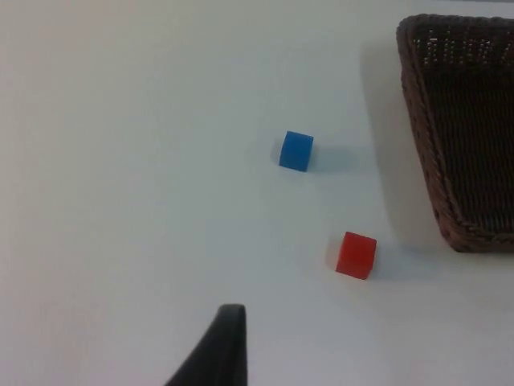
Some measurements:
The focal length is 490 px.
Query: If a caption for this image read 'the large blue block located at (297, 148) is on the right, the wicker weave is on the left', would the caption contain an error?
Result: yes
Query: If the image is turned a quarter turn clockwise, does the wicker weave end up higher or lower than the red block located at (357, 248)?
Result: lower
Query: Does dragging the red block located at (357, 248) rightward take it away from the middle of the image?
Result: yes
